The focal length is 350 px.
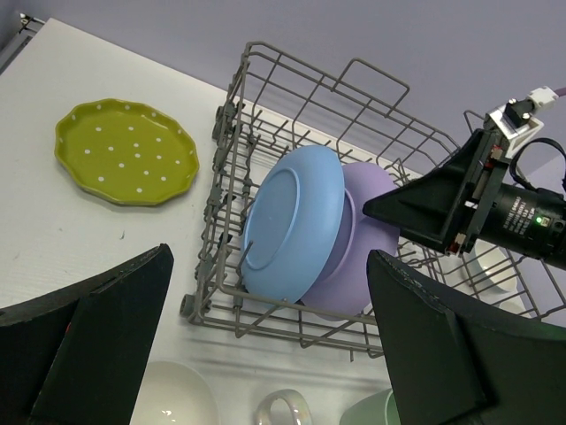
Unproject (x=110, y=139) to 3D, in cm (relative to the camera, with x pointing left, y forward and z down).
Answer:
(25.5, 51.1, -11.2)

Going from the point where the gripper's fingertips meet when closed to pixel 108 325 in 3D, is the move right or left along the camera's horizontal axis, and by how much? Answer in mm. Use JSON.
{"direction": "left", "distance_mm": 44}

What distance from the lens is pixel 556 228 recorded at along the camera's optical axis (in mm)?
283

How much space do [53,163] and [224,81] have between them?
1.200 ft

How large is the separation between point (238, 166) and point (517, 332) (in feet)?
1.786

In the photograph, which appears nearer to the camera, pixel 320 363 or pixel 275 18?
pixel 320 363

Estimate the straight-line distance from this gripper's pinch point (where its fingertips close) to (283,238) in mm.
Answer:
202

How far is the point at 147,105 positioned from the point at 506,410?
1.967 feet

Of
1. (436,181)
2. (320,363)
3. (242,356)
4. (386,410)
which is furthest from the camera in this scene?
(320,363)

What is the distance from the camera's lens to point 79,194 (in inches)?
17.81

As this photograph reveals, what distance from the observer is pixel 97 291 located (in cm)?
9.5

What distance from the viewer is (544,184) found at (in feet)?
2.930

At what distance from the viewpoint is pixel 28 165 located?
44.1cm

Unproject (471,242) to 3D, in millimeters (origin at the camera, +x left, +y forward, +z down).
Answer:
(-166, 300, 24)

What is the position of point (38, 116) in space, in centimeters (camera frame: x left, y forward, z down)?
(34.5, 48.5, -13.9)

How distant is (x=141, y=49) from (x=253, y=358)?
580 mm

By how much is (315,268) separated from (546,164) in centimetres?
89.9

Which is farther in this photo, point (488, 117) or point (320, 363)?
point (320, 363)

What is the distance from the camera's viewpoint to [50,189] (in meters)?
0.438

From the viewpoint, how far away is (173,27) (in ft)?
2.007

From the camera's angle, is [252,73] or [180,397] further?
[252,73]

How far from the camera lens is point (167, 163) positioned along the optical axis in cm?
53.8

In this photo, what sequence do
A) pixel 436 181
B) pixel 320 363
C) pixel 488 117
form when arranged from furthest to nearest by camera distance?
1. pixel 320 363
2. pixel 488 117
3. pixel 436 181

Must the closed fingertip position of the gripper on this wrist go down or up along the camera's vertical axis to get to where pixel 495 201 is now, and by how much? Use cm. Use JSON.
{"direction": "up", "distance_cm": 2.9}

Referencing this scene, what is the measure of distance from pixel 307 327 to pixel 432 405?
0.430m

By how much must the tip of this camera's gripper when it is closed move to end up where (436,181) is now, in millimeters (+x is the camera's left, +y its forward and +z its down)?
(-144, 158, -47)

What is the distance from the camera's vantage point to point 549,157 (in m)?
0.883
